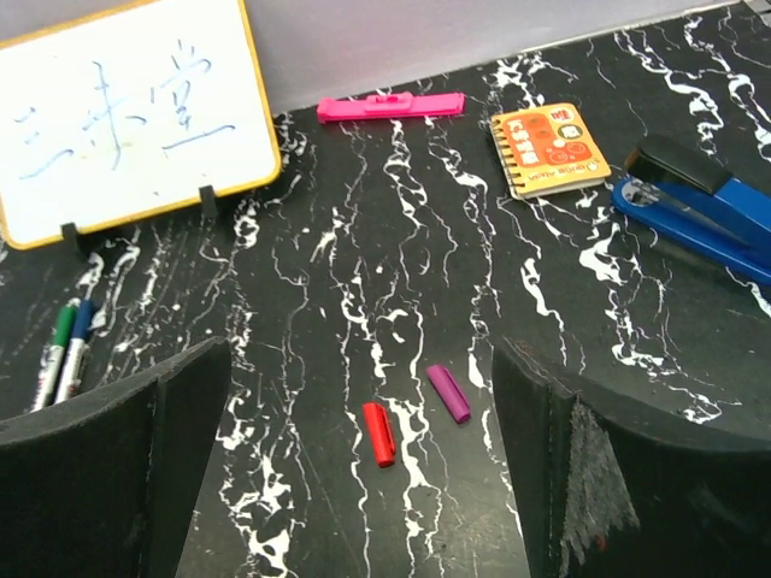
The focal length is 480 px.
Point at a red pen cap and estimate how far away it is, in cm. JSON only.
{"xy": [376, 416], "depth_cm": 32.3}
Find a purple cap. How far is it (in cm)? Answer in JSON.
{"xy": [440, 376], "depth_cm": 32.7}
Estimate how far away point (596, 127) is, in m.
0.437
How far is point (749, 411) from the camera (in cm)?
28.3
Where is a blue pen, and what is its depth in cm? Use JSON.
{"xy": [78, 349], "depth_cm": 41.5}
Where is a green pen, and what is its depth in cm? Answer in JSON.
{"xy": [46, 385], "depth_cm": 39.8}
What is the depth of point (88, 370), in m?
0.409
